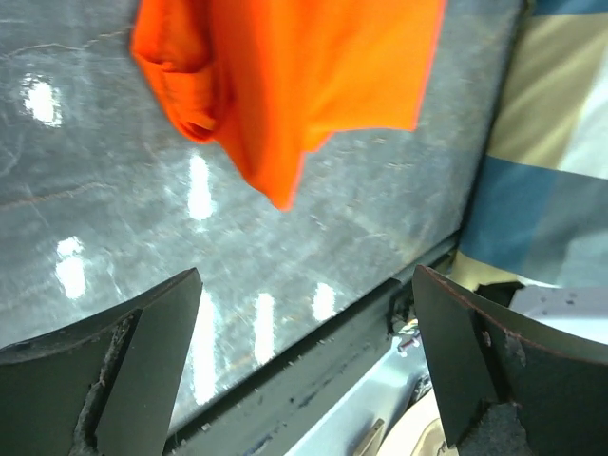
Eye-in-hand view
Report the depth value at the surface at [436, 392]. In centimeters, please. 12.2 cm from the camera.
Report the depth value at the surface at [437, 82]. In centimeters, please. 37.8 cm from the camera.
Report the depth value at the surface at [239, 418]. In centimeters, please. 28.9 cm from the camera.
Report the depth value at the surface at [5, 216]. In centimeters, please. 13.0 cm from the camera.
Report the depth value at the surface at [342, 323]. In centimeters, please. 38.7 cm from the camera.
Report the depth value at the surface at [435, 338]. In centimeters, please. 12.2 cm from the camera.
